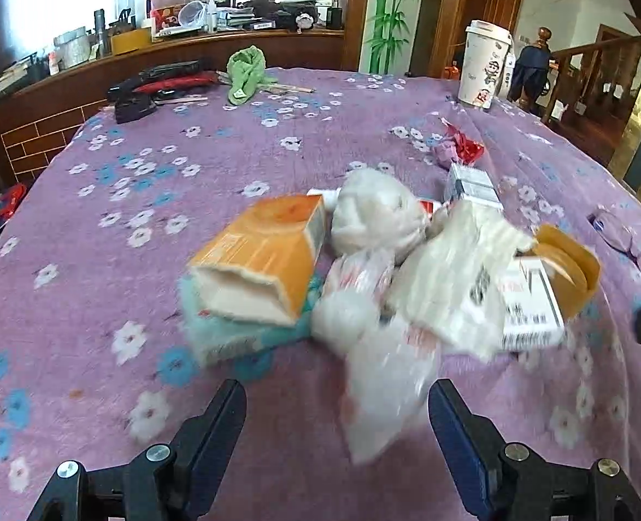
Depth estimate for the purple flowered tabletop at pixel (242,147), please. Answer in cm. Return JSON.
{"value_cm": 34.2}

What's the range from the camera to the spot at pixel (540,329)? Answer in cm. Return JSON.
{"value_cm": 14.3}

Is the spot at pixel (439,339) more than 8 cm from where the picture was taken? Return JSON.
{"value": true}

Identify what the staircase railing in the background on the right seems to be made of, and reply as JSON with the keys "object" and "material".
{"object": "staircase railing", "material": "wood"}

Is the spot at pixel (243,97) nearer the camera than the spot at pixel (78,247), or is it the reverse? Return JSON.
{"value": "spot at pixel (78,247)"}

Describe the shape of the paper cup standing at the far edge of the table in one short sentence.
It is a tall, round cup that narrows toward the bottom.

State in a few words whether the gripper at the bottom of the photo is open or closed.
Open

